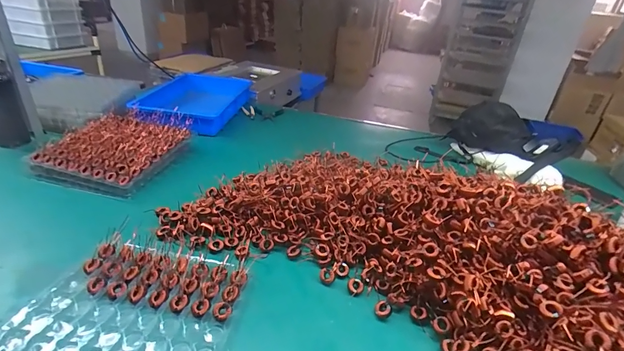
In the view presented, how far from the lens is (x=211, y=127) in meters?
1.066

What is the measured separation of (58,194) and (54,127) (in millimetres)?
288

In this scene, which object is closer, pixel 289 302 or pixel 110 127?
pixel 289 302

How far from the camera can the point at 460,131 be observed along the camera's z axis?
1098 millimetres

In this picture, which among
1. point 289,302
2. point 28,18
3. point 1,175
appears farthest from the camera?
point 28,18

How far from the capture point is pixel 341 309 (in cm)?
54.6

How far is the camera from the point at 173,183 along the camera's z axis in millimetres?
876

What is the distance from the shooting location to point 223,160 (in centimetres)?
108.1

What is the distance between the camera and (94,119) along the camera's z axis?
0.897 meters

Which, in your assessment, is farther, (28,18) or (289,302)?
(28,18)

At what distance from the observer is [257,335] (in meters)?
0.488

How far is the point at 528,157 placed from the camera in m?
0.958

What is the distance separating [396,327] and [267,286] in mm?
214

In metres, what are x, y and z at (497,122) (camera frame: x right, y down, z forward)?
(0.554, -0.159, 1.022)

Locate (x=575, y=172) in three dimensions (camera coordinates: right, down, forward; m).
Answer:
(0.862, -0.011, 1.117)

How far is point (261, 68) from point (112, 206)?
1211mm

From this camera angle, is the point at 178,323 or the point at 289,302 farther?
the point at 289,302

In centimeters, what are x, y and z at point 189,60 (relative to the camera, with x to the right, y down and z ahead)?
(-56.4, -52.9, 157.5)

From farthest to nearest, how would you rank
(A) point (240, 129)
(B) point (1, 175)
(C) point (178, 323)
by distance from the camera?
(A) point (240, 129) > (B) point (1, 175) > (C) point (178, 323)

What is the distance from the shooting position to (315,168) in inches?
29.91

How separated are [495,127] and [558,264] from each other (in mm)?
631

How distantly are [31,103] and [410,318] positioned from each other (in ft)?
3.251

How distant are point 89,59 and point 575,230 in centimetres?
213.4
